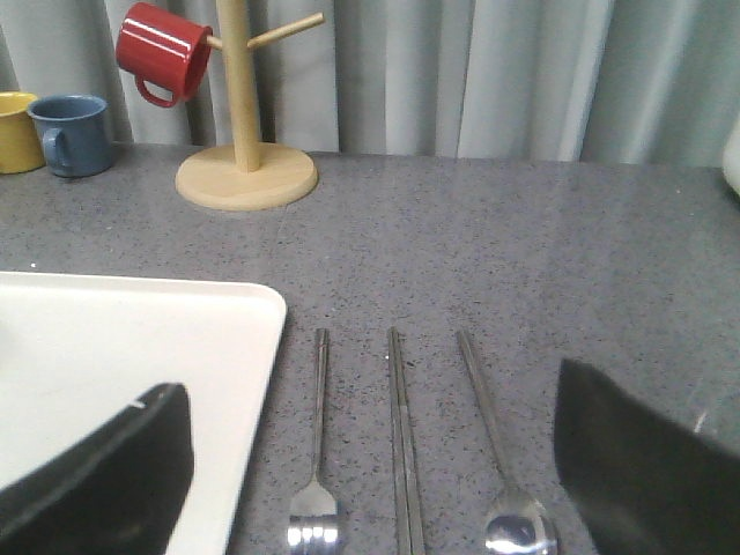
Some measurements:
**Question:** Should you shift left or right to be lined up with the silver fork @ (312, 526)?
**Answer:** Left

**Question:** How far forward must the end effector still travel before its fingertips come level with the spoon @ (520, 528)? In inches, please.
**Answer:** 5.2 inches

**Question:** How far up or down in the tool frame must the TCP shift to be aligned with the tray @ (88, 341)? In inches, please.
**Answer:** 4.6 inches down

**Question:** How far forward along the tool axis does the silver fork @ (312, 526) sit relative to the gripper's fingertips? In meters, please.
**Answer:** 0.129 meters

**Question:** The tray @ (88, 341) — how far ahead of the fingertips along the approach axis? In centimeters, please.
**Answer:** 25.3 centimeters

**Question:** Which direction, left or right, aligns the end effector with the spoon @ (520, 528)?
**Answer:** Right

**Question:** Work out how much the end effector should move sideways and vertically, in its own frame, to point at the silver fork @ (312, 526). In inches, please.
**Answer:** 1.2 inches left, 6.2 inches down

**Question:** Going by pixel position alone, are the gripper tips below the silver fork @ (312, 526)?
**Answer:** No

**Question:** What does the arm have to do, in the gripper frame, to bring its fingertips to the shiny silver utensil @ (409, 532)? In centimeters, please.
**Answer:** 1.8 centimeters right, 15.9 centimeters down, 12.8 centimeters forward

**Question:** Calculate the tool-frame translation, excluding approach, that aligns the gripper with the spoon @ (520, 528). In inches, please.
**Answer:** 3.0 inches right, 6.3 inches down

